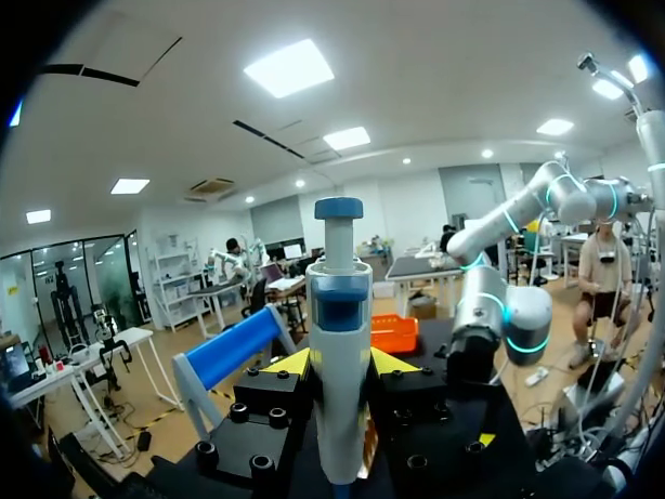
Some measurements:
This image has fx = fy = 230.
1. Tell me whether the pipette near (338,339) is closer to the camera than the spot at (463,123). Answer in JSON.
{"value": true}
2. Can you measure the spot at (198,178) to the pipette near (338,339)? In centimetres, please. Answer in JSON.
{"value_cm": 417.7}
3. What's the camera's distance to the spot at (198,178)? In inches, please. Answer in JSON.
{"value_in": 131.0}
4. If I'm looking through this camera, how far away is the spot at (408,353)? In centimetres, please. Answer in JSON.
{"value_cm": 66.6}
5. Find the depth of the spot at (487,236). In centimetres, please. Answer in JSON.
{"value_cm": 59.7}
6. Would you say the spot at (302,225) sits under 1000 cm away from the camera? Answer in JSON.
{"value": true}
